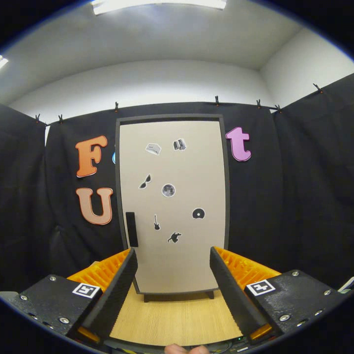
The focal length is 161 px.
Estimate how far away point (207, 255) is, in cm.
52.4
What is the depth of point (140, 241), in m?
0.52
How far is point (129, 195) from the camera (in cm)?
52.1
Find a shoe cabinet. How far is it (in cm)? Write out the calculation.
Position in the image: (173, 206)
Opposite edges: (122, 206), (228, 203)
Size in the image = √((228 - 122)² + (206 - 203)²) = 106 px
Actual size ≈ 36.0 cm
Distance from the camera = focal length · actual size / size in the image = 161 · 36.0 / 106 = 54.7 cm
